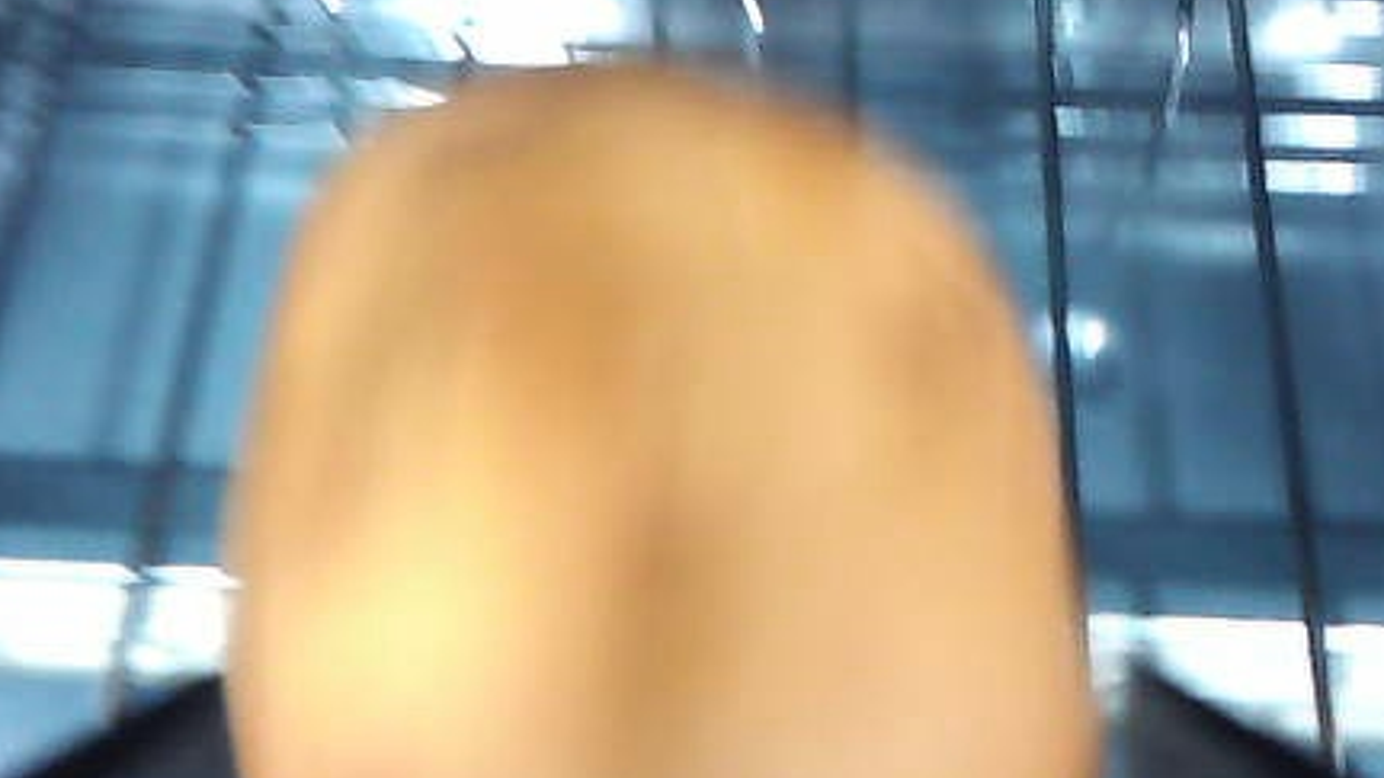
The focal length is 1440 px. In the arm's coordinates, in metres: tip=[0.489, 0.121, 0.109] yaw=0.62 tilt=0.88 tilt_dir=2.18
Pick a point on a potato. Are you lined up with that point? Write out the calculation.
Potato: pixel (664, 606)
Spot straight below the gripper: (713, 683)
Gap right in the image: about -0.004 m
Gap up in the image: about -0.013 m (measured in the arm's xy plane; from this camera angle, the point appears above the landing spot)
Image right, in the arm's axes = (cos(yaw), sin(yaw)) = (cos(0.62), sin(0.62)) = (0.814, 0.581)
Image up, in the arm's axes = (-sin(yaw), cos(yaw)) = (-0.581, 0.814)
Move = gap right * image right + gap up * image up = -0.004 * (0.814, 0.581) + (-0.013) * (-0.581, 0.814) = (0.004, -0.013) m
Goal = tip + move = (0.489, 0.121) + (0.004, -0.013) = (0.493, 0.108) m
Length of the move = sqrt(0.004^2 + (-0.013)^2) = 0.014 m
Lined up (within 0.02 m)? 0.014 < 0.02, so yes
